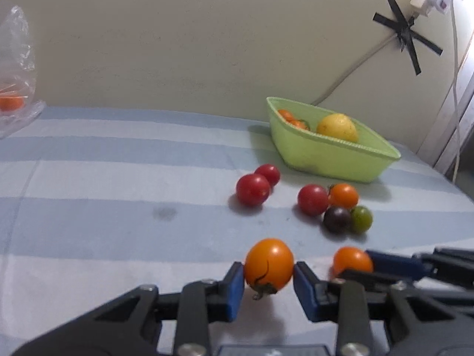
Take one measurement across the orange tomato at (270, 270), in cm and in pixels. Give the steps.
True span ~ 2.9 cm
Endpoints: (256, 243), (280, 289)
Apparent span = sqrt((280 - 256)**2 + (289 - 243)**2) = 52 px
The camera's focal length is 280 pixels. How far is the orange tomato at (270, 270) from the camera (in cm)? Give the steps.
Depth = focal length * true span / apparent span = 280 * 2.9 / 52 = 15.6 cm
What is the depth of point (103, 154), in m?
0.253
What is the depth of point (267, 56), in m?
0.418
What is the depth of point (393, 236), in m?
0.293
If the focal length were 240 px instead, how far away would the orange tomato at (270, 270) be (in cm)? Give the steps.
Depth = focal length * true span / apparent span = 240 * 2.9 / 52 = 13.4 cm
